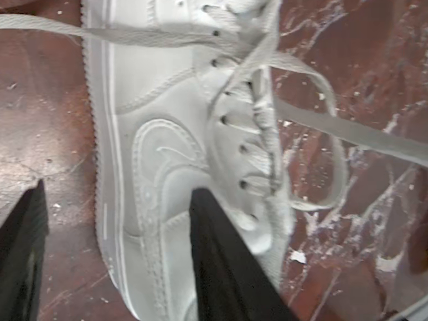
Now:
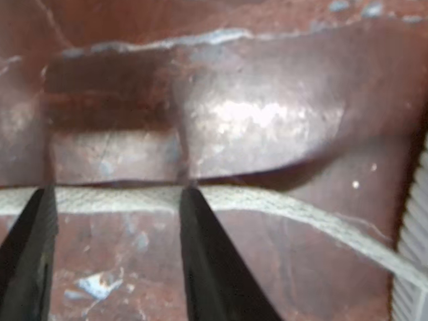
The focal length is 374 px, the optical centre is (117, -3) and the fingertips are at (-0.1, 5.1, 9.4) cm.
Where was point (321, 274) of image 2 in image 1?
[54, 72]
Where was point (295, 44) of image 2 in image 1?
out of view
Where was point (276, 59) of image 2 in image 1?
out of view
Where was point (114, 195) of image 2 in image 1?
out of view
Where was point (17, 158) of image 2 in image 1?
out of view
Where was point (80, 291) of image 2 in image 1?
out of view
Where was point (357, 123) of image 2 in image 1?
out of view
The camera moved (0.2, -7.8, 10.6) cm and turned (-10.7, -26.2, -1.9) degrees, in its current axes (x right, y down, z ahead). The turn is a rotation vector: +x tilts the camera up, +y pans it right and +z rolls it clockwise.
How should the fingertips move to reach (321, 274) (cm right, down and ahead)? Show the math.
Same point in image 1: (54, 72)
Lens distortion: small
With the camera's turn undone = (54, 72) rotated by (10.7, 26.2, 1.9) degrees = (227, 2)
Parallax in y = 2 - 274 = -272 px
Pixels from centre = 2 - (-3) = 5 px
Depth = (focal length * move down - pixels from centre * move ahead) / parallax = (374 * (-7.8) - 5 * 10.6) / (-272) = (-2917.2 - 53) / (-272) = -2970.2 / (-272) = 10.9 cm
Right of the camera ≈ 6.0 cm
Down from the camera ≈ 7.6 cm
From the fingertips = (right, down, depth) - fingertips = (6.0, 7.6, 10.9) - (-0.1, 5.1, 9.4) = (6.1, 2.5, 1.5) cm
Is that point where the fingertips would close? no
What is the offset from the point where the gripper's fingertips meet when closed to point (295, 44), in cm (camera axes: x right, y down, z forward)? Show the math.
Same point in image 1: out of view, so can't triangulate
Estimated depth ≈ 8.6 cm
Right of the camera = (x - centre x) * depth / focal length = (295 - 117) * 8.6 / 374 = 4.1 cm
Down from the camera = (y - centre y) * depth / focal length = (44 - (-3)) * 8.6 / 374 = 1.1 cm
From the fingertips = (right, down, depth) - fingertips = (4.1, 1.1, 8.6) - (-0.1, 5.1, 9.4) = (4.2, -4.0, -0.8) cm
Is that point where the fingertips would close? no
